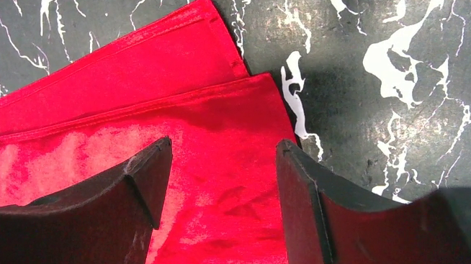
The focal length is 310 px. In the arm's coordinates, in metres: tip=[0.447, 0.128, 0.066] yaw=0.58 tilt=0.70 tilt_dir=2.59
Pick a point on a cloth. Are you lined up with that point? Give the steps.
Cloth: pixel (163, 84)
Spot straight below the gripper: (248, 120)
Gap right in the picture ≈ -0.058 m
Gap up in the picture ≈ 0.019 m
Picture right, in the arm's axes = (cos(yaw), sin(yaw)) = (cos(0.58), sin(0.58)) = (0.836, 0.548)
Picture up, in the arm's axes = (-sin(yaw), cos(yaw)) = (-0.548, 0.836)
Move = gap right × picture right + gap up × picture up = -0.058 × (0.836, 0.548) + 0.019 × (-0.548, 0.836) = (-0.059, -0.016) m
Goal = tip + move = (0.447, 0.128) + (-0.059, -0.016) = (0.388, 0.112) m
Length of the move = √((-0.059)² + (-0.016)²) = 0.061 m
Lined up (within 0.02 m)? 0.061 ≥ 0.02, so no
